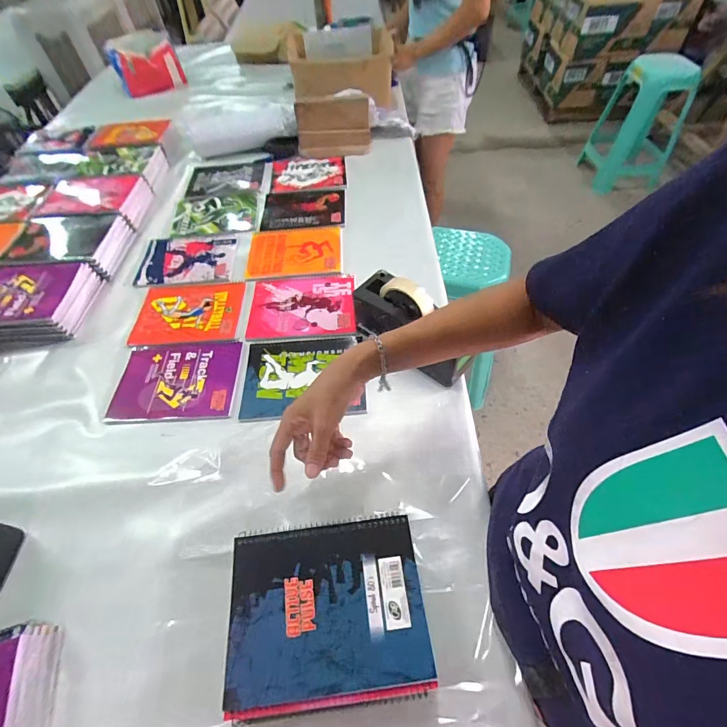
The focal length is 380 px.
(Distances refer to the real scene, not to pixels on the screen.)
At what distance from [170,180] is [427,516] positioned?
942 millimetres

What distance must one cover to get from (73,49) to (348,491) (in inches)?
78.66

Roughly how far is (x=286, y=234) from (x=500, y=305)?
0.559 meters

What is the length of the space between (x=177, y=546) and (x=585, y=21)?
7.826 feet

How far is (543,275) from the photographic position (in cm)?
37.1

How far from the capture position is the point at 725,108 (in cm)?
188.9

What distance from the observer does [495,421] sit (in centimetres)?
138.3

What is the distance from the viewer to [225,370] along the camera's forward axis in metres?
0.625

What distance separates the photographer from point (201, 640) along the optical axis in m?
0.420

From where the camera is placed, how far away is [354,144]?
3.227 feet

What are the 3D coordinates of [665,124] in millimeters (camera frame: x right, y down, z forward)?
(1485, -1179, 1873)

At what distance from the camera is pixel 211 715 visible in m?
0.377

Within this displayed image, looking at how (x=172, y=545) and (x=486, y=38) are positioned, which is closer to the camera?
(x=172, y=545)

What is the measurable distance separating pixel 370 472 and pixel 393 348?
0.676ft

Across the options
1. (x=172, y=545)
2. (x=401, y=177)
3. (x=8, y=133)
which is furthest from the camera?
(x=8, y=133)

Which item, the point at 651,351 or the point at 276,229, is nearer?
the point at 651,351

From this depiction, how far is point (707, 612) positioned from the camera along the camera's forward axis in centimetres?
18.1

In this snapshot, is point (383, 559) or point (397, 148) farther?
point (397, 148)

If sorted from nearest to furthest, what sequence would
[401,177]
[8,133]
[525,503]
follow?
[525,503] < [401,177] < [8,133]

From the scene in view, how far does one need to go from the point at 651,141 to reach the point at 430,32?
1482 millimetres

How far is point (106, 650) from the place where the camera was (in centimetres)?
41.6

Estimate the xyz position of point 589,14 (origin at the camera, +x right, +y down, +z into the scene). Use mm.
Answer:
(961, -1481, 1615)

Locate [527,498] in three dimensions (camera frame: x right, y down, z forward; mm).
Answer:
(138, 113, 319)
